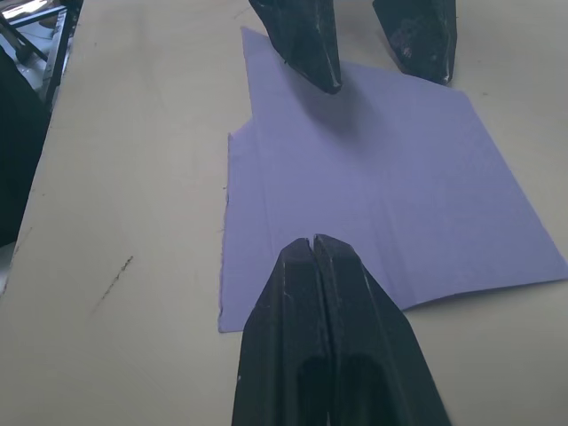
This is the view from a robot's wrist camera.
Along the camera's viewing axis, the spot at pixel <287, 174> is 12 centimeters out.
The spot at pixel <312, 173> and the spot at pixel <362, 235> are 3 centimeters apart.
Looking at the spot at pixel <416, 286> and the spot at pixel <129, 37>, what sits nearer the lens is the spot at pixel <416, 286>.
